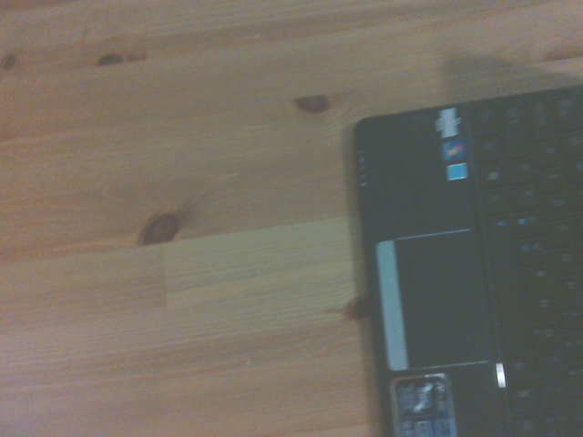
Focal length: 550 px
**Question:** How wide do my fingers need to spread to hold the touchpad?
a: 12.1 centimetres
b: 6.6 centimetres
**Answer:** b

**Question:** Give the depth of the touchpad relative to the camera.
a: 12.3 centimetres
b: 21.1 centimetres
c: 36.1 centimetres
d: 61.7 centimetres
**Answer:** c

